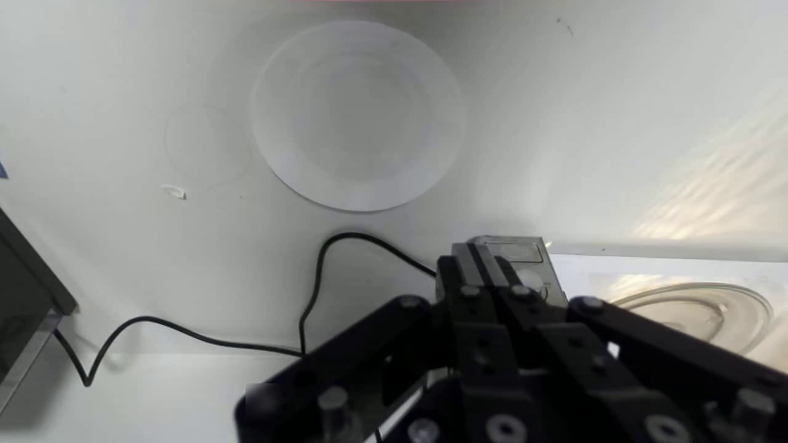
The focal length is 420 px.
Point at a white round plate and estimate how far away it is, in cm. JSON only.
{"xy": [357, 111], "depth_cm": 38.0}
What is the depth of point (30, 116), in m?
0.383
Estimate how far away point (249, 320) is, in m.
0.614
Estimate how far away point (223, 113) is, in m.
0.382
